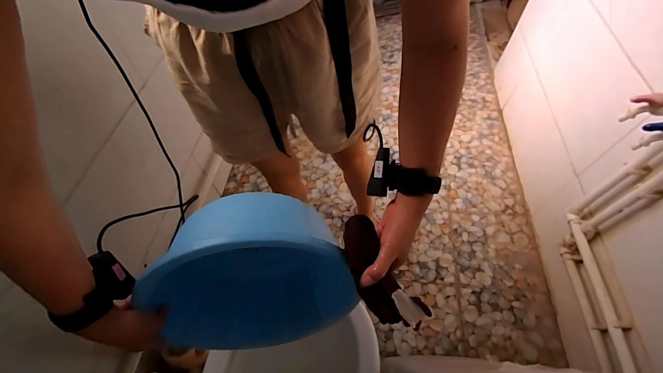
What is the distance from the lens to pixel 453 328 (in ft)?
3.478

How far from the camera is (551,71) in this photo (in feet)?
3.824

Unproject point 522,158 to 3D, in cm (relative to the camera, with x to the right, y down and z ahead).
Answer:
(82.6, -12.2, 133.2)

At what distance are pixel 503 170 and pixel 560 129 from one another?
12.52 inches

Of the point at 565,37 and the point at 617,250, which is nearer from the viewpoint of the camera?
the point at 617,250

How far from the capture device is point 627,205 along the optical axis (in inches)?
30.04

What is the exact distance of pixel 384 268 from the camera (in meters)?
0.408

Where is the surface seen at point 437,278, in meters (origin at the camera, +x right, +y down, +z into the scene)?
(0.394, 0.343, 1.148)

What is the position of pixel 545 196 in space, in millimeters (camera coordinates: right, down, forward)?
(801, 36, 1153)

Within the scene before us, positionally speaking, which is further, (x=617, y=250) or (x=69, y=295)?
(x=617, y=250)

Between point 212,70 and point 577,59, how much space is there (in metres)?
1.164

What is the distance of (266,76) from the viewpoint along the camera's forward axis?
1.621 feet

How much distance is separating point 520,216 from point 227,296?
1177mm

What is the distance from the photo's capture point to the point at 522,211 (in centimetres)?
126.0

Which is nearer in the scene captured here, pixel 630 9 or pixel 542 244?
pixel 630 9

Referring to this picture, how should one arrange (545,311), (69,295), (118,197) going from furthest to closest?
(545,311) → (118,197) → (69,295)

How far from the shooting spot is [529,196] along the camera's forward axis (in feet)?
4.108

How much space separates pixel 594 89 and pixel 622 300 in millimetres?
611

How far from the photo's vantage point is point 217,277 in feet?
2.000

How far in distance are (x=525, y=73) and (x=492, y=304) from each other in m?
1.007

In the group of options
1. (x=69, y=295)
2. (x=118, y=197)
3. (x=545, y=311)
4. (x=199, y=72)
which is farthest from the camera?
(x=545, y=311)

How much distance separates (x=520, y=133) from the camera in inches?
53.74

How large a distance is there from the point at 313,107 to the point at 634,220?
2.760 feet
